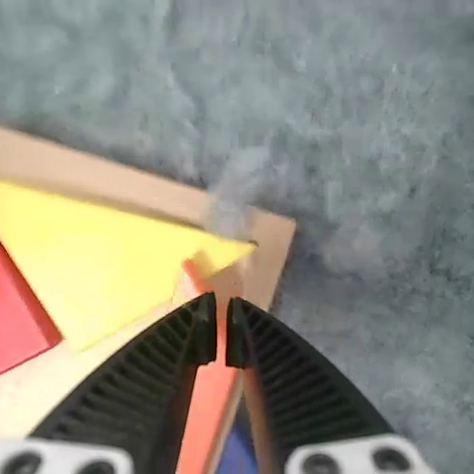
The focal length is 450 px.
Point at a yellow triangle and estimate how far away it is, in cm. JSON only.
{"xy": [100, 264], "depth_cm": 14.5}
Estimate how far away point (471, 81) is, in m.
0.15
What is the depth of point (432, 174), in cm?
14.9
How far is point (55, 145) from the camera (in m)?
0.14
